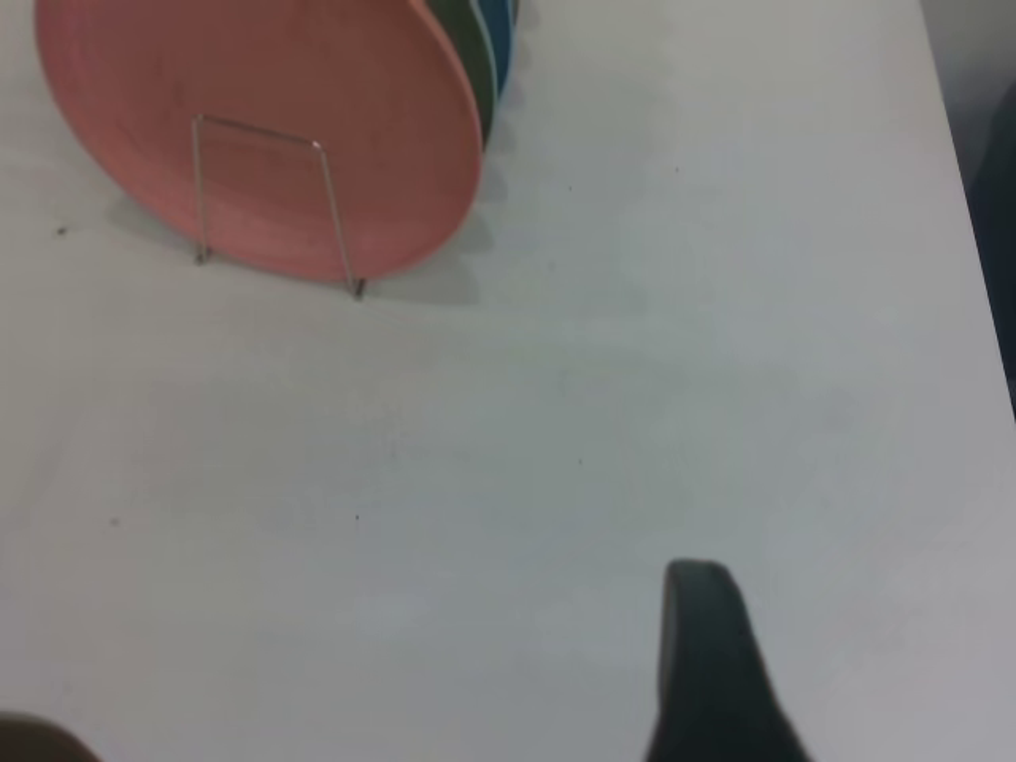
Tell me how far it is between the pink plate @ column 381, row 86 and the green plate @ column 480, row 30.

5.1 cm

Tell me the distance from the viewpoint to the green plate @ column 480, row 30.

42.8 cm

